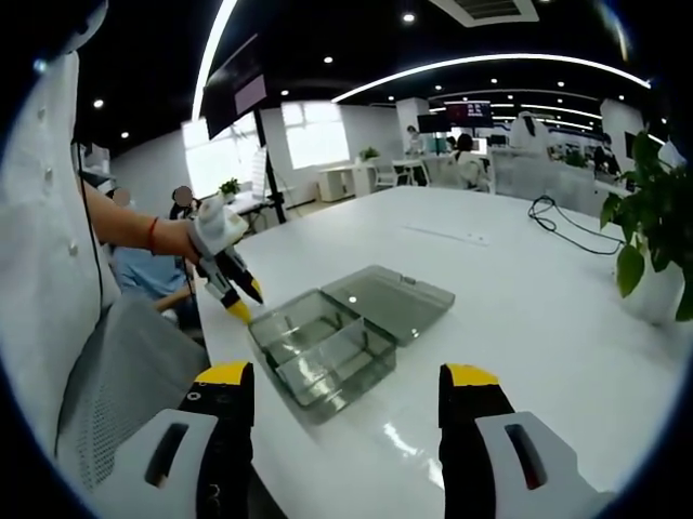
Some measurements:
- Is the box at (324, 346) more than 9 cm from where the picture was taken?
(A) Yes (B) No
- A
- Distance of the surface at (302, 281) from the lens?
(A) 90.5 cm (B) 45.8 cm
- B
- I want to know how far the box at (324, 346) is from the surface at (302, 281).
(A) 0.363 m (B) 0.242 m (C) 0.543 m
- B
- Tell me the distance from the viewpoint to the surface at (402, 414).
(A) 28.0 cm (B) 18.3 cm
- B
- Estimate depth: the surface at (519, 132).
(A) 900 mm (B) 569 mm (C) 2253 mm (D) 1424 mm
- D
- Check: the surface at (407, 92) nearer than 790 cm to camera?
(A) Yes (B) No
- A
